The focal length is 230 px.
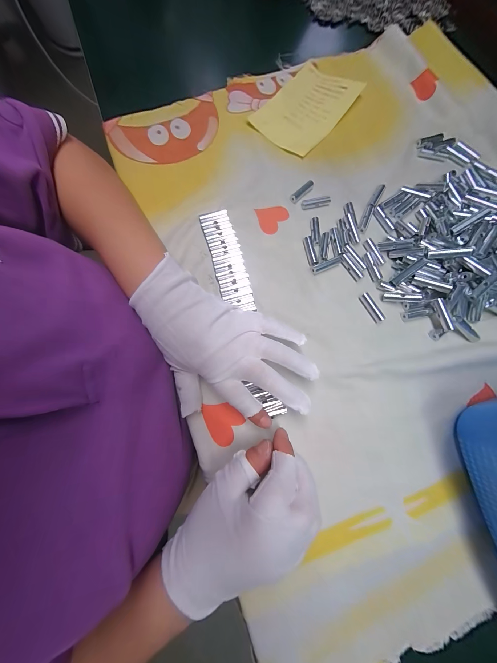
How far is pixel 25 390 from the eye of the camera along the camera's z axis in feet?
0.456

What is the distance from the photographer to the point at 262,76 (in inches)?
13.27

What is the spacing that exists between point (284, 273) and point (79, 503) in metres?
0.263

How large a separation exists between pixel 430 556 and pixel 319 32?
71.1cm

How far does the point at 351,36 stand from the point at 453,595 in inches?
28.73

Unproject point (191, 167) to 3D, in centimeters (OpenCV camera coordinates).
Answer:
(-7.8, -22.5, 30.4)

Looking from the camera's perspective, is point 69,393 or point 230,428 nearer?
point 69,393

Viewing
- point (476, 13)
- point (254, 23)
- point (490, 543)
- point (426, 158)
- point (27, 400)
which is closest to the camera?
point (27, 400)

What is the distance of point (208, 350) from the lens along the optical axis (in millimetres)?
192

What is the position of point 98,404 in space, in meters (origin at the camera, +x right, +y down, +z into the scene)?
(-0.115, 0.055, 0.175)

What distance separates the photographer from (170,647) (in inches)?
37.66

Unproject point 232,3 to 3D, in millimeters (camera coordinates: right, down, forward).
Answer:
(-33, -693, 461)

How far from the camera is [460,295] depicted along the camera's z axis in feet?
0.772

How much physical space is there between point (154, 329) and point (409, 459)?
264mm

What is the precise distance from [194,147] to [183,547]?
1.455 feet

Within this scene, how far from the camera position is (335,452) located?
219 mm

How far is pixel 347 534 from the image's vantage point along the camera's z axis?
0.672 ft

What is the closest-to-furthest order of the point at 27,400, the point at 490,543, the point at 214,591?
the point at 27,400
the point at 214,591
the point at 490,543

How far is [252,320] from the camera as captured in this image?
212 millimetres

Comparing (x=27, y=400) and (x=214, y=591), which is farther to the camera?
(x=214, y=591)

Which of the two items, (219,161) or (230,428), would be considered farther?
(219,161)

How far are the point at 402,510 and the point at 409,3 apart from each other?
0.729m

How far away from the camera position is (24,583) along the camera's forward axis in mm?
128
